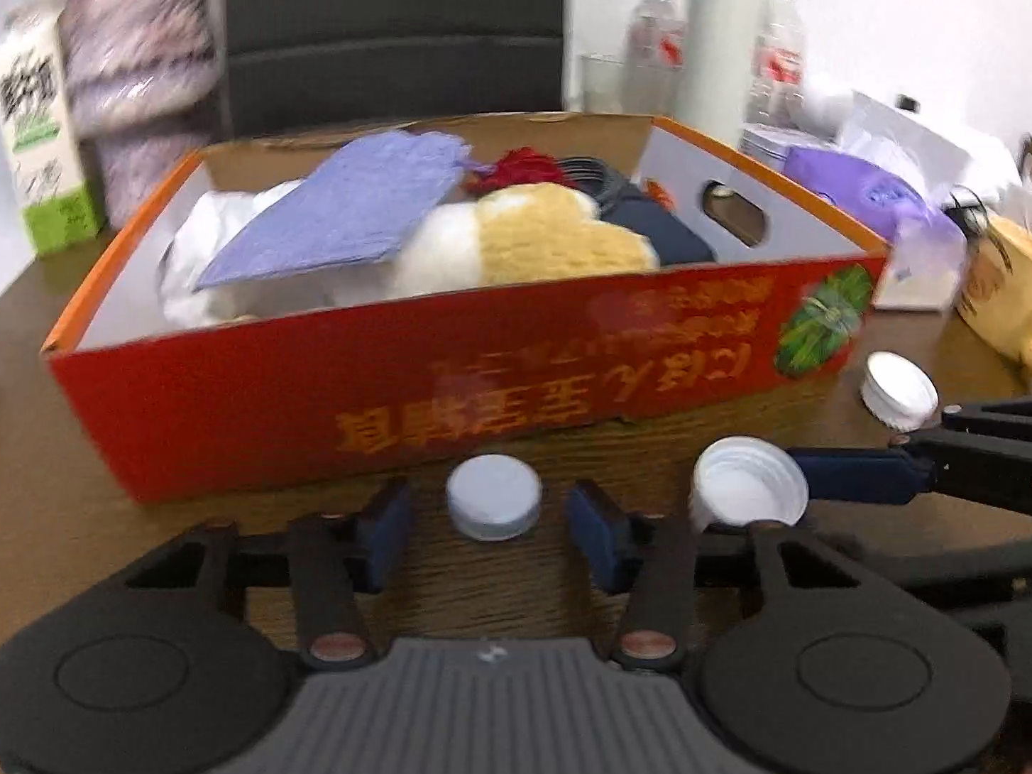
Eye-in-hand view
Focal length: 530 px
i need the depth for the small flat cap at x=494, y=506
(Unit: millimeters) 158 mm
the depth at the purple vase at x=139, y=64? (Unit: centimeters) 27.1 cm
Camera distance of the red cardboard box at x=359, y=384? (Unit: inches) 5.9 in
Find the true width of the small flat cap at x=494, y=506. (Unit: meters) 0.030 m
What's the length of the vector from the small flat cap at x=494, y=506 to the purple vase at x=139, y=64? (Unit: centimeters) 37.9 cm
